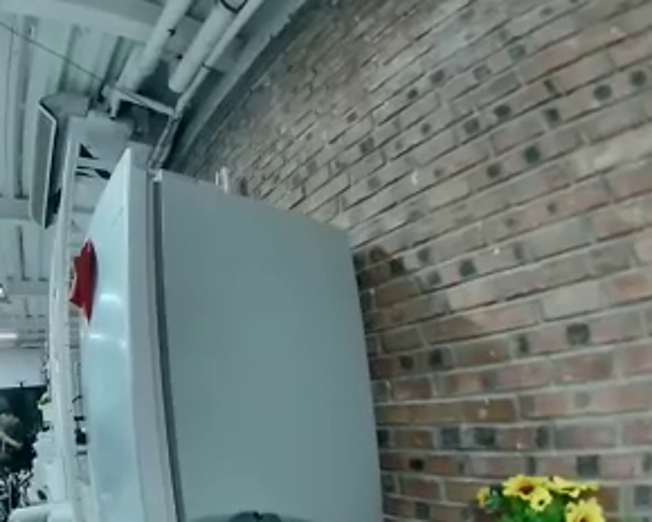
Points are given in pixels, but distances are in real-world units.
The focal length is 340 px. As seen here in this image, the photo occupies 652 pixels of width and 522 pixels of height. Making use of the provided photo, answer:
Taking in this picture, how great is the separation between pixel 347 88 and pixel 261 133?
43.1cm

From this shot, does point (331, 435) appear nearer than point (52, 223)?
Yes

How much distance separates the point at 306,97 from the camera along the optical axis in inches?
46.51

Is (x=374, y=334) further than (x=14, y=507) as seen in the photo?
No

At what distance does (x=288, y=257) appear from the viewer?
0.69 meters

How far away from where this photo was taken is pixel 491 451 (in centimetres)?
59.9

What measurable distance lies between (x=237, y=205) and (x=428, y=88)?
578 millimetres

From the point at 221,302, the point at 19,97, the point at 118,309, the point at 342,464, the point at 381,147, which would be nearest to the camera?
the point at 118,309

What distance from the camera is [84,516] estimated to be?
1.821ft

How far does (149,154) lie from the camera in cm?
184.8

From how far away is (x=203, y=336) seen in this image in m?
0.48

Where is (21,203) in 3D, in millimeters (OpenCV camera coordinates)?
(-2425, -633, 2174)

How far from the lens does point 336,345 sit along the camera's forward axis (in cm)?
70.2

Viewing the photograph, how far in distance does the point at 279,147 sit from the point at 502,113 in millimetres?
758

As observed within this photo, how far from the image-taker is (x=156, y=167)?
1.90 meters

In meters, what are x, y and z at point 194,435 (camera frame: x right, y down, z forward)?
(-0.182, 0.241, 0.407)

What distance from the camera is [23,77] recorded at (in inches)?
55.38

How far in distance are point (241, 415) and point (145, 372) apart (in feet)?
0.57

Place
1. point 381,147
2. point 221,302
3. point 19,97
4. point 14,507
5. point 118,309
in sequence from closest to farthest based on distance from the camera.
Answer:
point 118,309
point 221,302
point 381,147
point 19,97
point 14,507

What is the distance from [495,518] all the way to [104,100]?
248.0 cm

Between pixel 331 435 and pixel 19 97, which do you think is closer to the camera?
pixel 331 435

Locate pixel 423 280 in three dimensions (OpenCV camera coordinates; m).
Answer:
(0.223, 0.039, 0.787)

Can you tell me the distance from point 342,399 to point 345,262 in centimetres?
32.3
